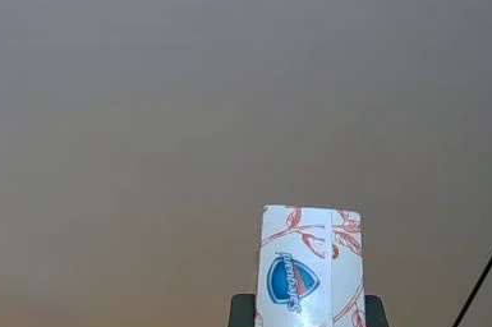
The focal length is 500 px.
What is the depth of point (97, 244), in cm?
36.9
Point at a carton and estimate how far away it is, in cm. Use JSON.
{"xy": [306, 265], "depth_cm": 15.9}
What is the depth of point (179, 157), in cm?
34.2
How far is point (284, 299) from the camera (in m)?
0.154
